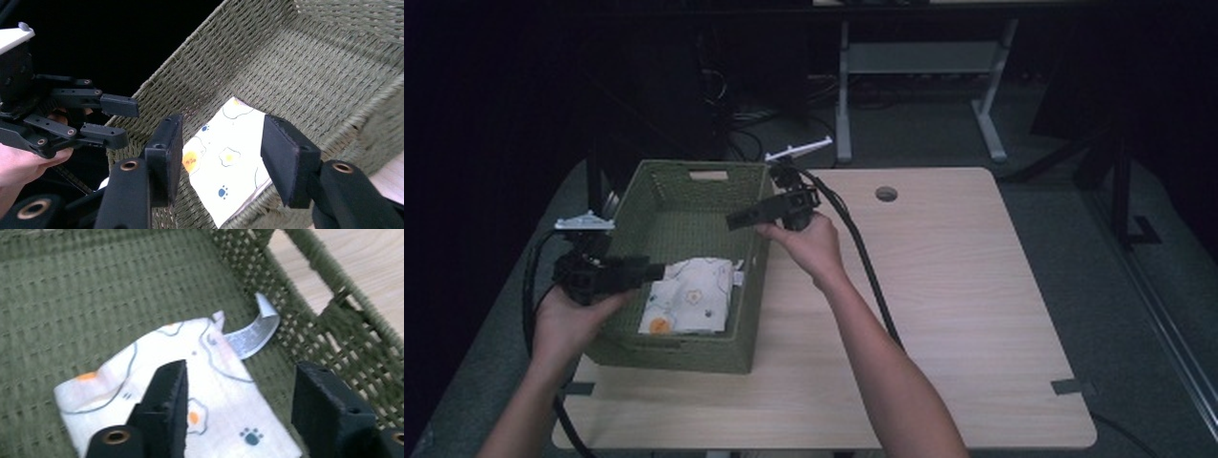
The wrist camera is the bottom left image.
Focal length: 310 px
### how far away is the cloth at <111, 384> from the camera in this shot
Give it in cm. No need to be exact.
24 cm.

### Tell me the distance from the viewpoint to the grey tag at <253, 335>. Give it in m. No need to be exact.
0.30 m.

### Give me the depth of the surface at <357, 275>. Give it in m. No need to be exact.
0.39 m.

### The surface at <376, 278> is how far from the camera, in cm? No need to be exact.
39 cm.

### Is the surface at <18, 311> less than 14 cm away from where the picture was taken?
No.

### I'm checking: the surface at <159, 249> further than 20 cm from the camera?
Yes.

